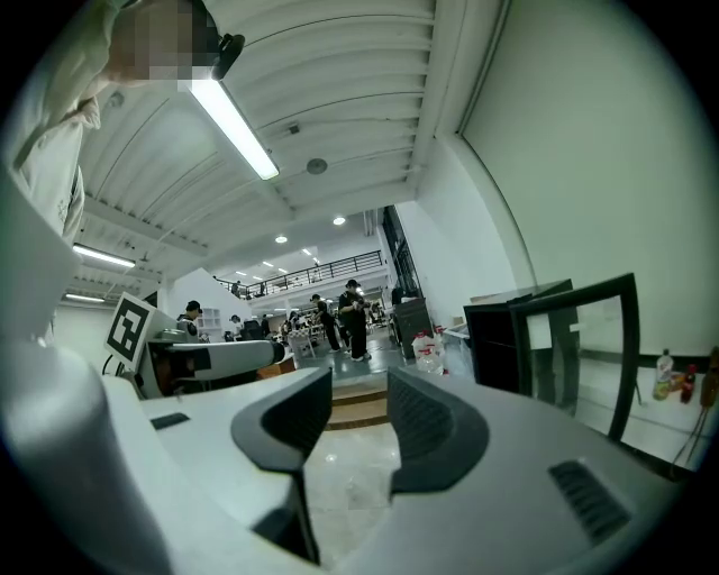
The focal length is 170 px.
* **estimated 3D distance, the spot at pixel (292,212) to the spot at pixel (490,219):** 2.52 m
* **measured depth of the spot at pixel (498,285):** 1.19 m
* **depth to the spot at pixel (389,191):** 2.40 m
* **sensor-to-spot at pixel (292,212) distance:** 2.41 m
* **estimated depth of the spot at pixel (427,274):** 2.86 m
* **the spot at pixel (427,274)–the spot at pixel (447,349) distance:** 1.75 m
* **farthest of the spot at pixel (460,336) and the spot at pixel (447,349):** The spot at pixel (447,349)
* **the spot at pixel (490,219) depth:** 1.09 m
